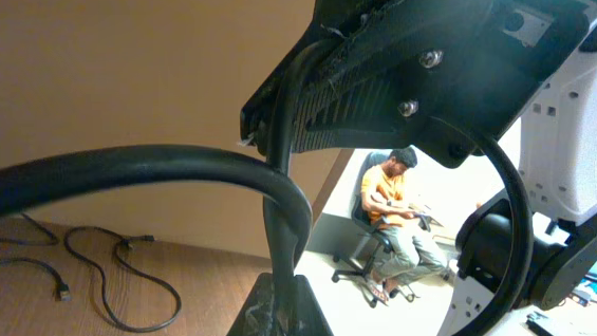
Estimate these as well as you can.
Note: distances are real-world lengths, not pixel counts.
**What distance is there between the spot at pixel (553, 122) and the spot at pixel (324, 118)?**
24.4 centimeters

**Range to the spot at pixel (324, 118)?**
11.4 centimeters

**Does the spot at pixel (314, 322) appear deeper in the image than the spot at pixel (553, 122)? (yes/no)**
no

**From the camera, how far is the spot at pixel (320, 62)?**
10.0 centimeters

**Do you think the spot at pixel (16, 126) or the spot at pixel (288, 107) is closer to the camera?**
the spot at pixel (288, 107)

**the depth at the spot at pixel (194, 243)?**
84.5 centimeters

